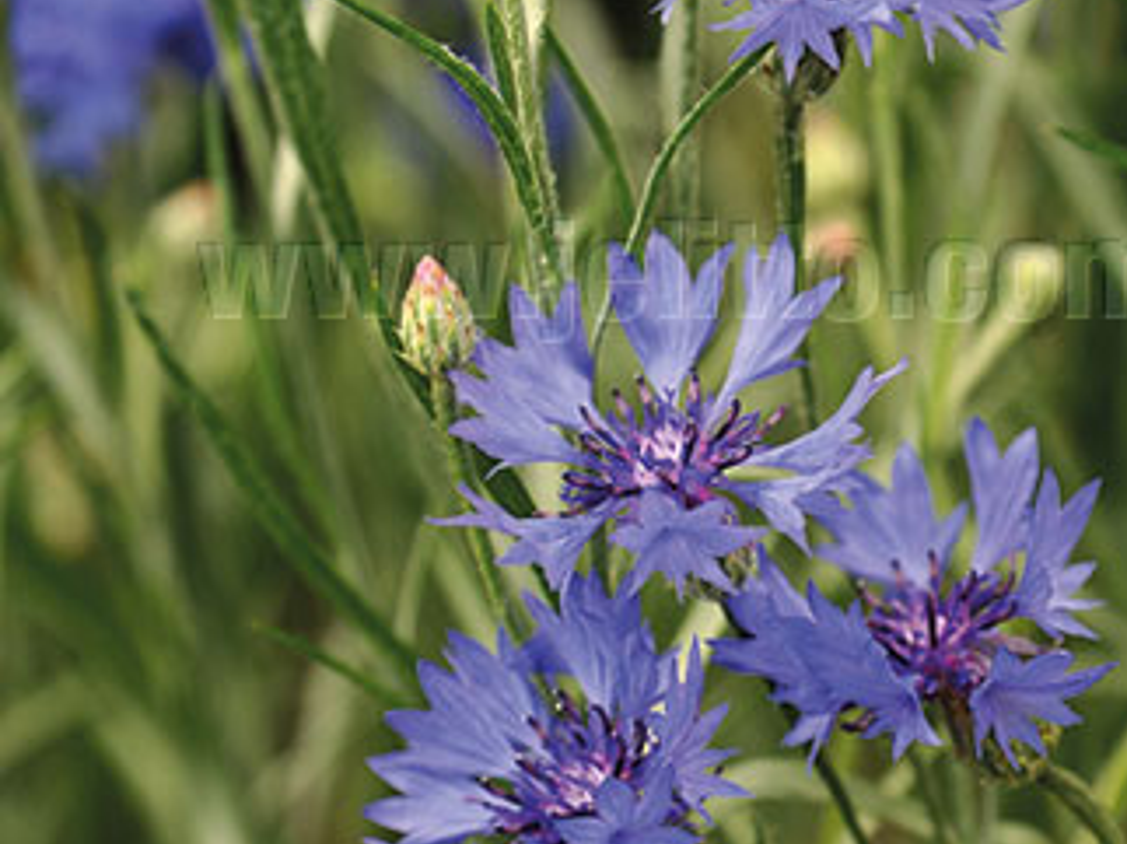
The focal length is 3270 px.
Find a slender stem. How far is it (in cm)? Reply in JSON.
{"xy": [792, 197], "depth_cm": 26.6}
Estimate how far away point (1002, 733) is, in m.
0.26
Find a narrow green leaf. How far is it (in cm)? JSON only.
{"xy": [285, 47], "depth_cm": 32.0}
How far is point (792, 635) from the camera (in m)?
0.26
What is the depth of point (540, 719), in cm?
27.1
